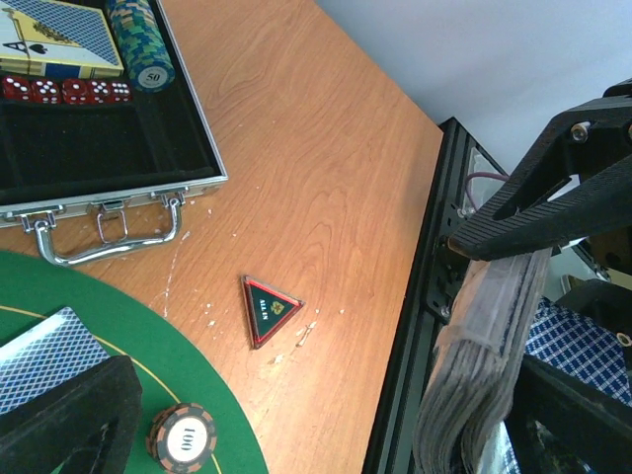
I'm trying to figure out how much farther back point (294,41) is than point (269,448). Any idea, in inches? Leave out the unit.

8.3

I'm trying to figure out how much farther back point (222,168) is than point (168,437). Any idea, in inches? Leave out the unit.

4.1

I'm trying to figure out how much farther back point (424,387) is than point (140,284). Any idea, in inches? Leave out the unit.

5.3

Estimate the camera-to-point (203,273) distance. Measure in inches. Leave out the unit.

13.5

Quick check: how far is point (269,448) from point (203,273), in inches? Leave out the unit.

6.3

